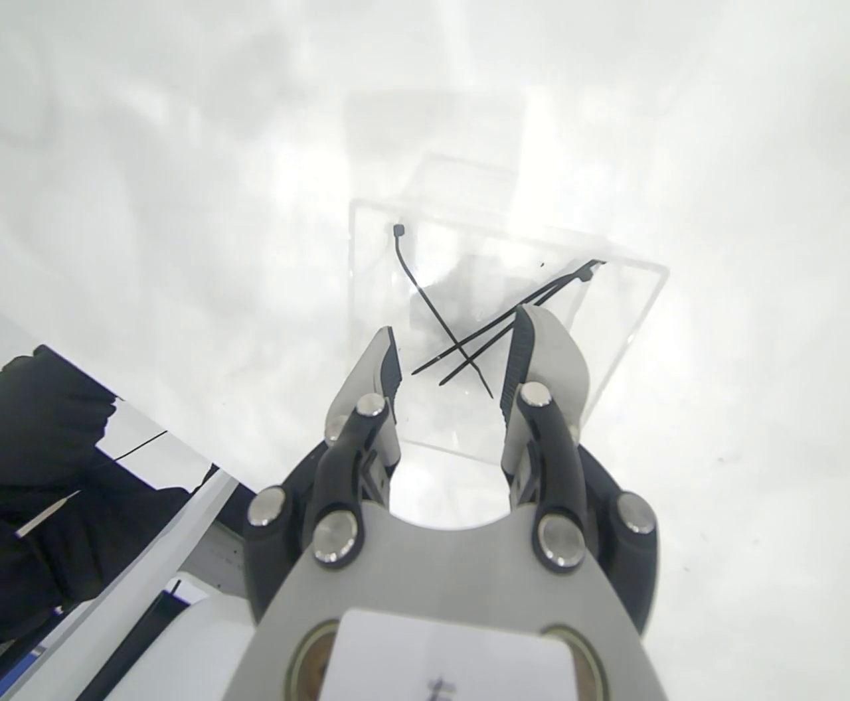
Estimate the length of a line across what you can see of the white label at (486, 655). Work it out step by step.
Real span ≈ 3.6 cm
Opposite edges: (332, 655), (571, 655)
Span in the image = 571 − 332 = 239 px
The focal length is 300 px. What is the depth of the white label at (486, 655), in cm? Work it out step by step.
Depth = focal length × real span / span in the image = 300 × 3.6 / 239 = 4.5 cm
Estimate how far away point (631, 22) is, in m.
0.090
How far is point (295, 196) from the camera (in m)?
0.125
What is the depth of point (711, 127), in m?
0.098
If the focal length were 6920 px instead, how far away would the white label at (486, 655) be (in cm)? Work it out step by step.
Depth = focal length × real span / span in the image = 6920 × 3.6 / 239 = 104.2 cm
